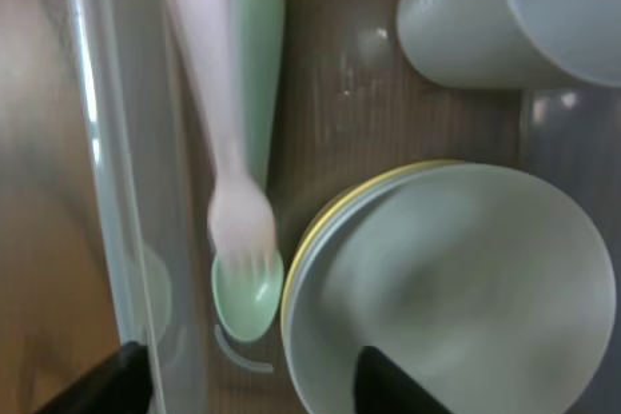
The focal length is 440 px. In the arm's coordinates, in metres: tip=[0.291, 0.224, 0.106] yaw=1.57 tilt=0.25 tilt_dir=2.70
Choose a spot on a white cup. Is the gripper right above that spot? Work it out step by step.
White cup: pixel (493, 35)
Spot straight below the gripper: (222, 243)
Error right in the image ~ 0.073 m
Error up in the image ~ 0.080 m
Image right, in the arm's axes = (cos(yaw), sin(yaw)) = (cos(1.57), sin(1.57)) = (0.001, 1.000)
Image up, in the arm's axes = (-sin(yaw), cos(yaw)) = (-1.000, 0.001)
Move = error right * image right + error up * image up = 0.073 * (0.001, 1.000) + 0.080 * (-1.000, 0.001) = (-0.080, 0.073) m
Target = tip + move = (0.291, 0.224) + (-0.080, 0.073) = (0.211, 0.297) m
Distance to move = sqrt((-0.080)**2 + 0.073**2) = 0.108 m
Lined up (within 0.02 m)? 0.108 >= 0.02, so no
